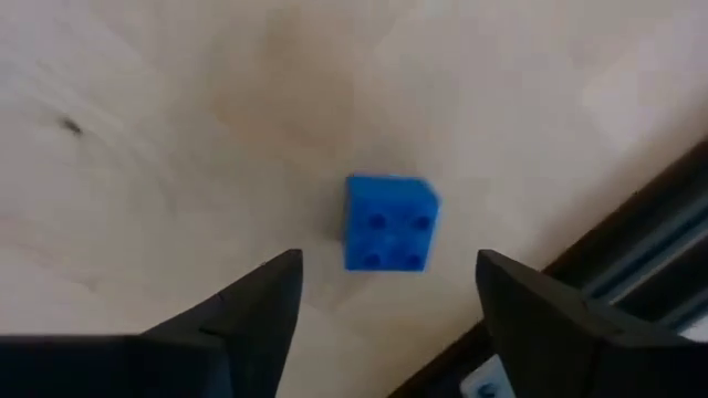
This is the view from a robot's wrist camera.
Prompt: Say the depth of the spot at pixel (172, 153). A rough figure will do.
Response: 0.13 m.

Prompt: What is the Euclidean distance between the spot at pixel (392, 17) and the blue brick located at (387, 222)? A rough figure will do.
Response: 0.07 m.

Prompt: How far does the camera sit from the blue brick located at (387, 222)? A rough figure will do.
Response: 0.13 m.

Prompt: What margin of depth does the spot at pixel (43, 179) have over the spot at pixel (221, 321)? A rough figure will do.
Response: 0.06 m.

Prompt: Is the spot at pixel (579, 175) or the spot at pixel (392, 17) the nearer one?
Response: The spot at pixel (392, 17).

